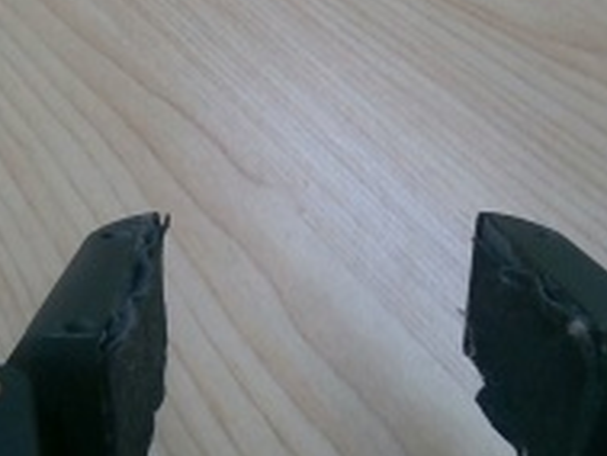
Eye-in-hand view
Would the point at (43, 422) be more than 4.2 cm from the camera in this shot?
Yes.
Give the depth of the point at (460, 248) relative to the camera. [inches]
I'd say 6.7 in.
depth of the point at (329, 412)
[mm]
Roughly 159 mm.
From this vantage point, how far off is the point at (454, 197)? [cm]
The point at (454, 197) sits about 17.7 cm away.
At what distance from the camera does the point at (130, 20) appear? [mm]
224 mm, roughly.
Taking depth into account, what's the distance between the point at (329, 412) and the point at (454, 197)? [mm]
It's about 61 mm.
